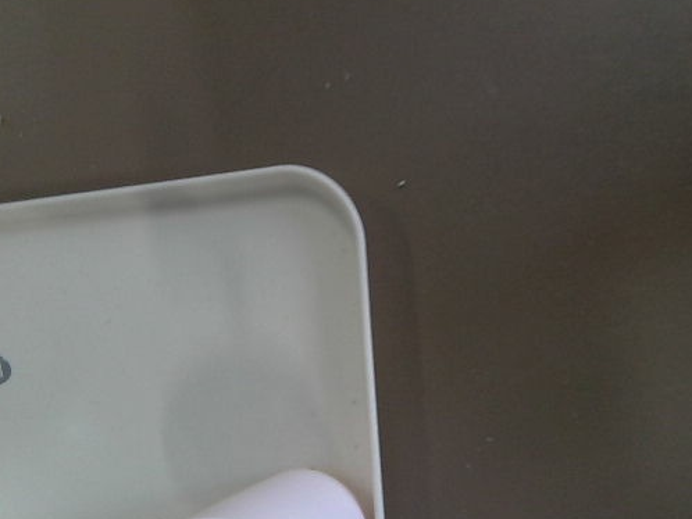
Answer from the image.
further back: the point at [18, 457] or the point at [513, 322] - The point at [18, 457]
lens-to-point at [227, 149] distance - 29.0 cm
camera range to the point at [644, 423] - 24.2 cm
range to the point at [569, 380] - 25.0 cm
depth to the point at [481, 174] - 25.9 cm
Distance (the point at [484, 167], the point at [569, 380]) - 9.1 cm
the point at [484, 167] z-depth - 25.9 cm
